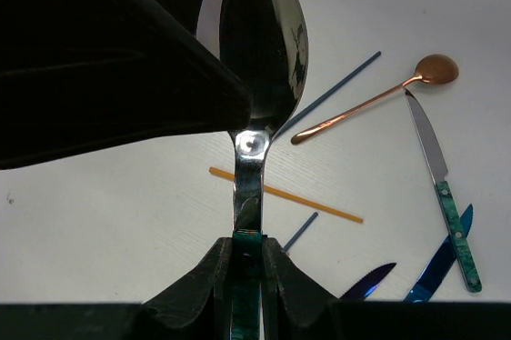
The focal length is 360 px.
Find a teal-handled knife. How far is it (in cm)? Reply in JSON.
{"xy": [434, 155], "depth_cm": 38.8}
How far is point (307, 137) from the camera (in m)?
0.422
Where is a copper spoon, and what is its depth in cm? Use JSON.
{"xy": [435, 68], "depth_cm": 39.9}
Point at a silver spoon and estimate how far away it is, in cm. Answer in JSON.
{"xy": [252, 25], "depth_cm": 12.0}
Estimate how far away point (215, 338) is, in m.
0.079
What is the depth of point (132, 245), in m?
0.440
